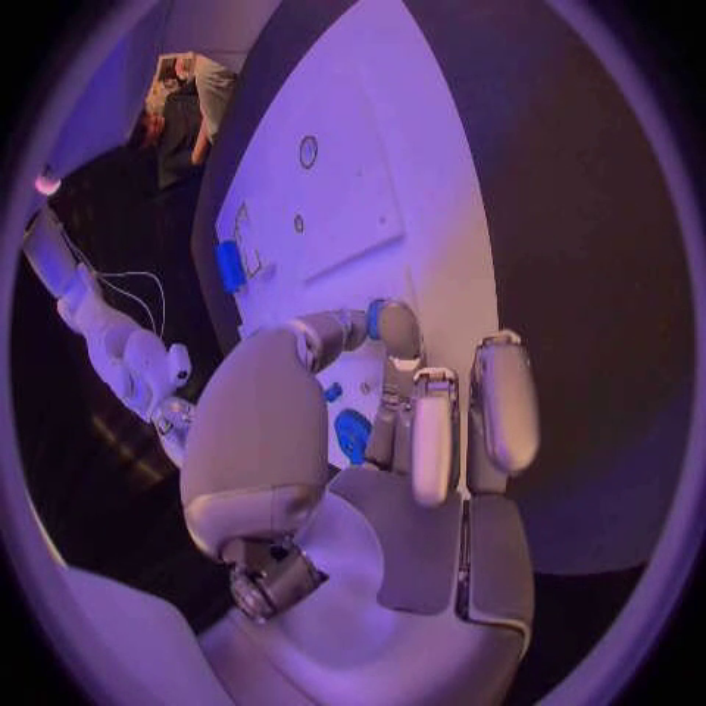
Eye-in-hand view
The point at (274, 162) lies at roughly 15.4 cm from the camera.
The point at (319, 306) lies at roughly 18.5 cm from the camera.
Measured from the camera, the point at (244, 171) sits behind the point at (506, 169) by 12.5 cm.
